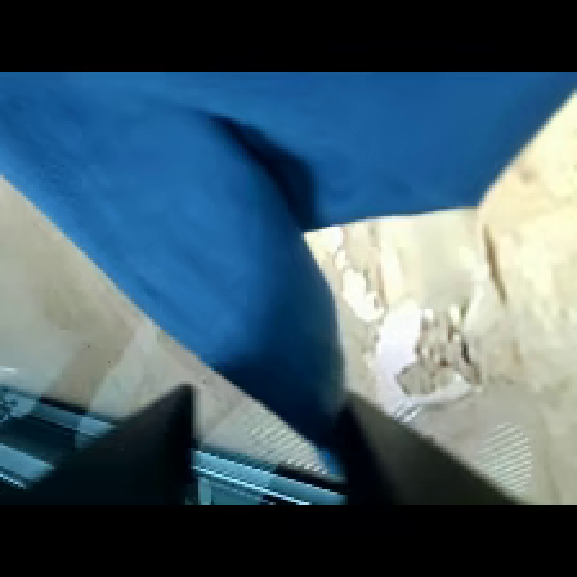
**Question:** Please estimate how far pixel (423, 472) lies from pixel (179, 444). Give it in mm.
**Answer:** 59 mm

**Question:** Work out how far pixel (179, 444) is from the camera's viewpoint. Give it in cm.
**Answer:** 14.2 cm

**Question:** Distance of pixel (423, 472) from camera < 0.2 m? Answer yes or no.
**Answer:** Yes

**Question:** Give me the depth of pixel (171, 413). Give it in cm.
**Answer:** 14.0 cm

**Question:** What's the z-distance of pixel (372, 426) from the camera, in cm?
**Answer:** 13.4 cm

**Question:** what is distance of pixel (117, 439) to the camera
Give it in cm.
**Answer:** 12.6 cm

